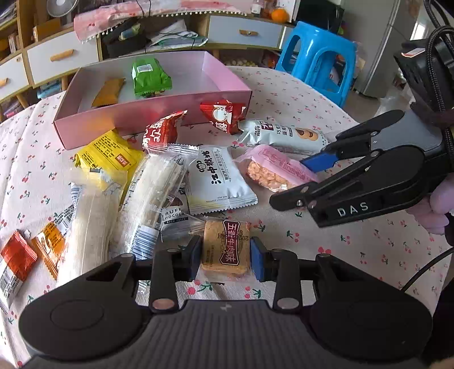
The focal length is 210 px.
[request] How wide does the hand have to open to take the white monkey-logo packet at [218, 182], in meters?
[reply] 0.052 m.
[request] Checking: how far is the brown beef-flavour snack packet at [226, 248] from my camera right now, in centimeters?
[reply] 14.2 cm.
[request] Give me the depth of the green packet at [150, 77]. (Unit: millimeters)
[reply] 258 mm.
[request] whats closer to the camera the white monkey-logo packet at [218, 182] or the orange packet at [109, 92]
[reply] The white monkey-logo packet.
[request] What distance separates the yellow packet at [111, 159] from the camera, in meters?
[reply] 0.175 m.
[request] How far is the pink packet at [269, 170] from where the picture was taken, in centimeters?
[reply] 19.3 cm.
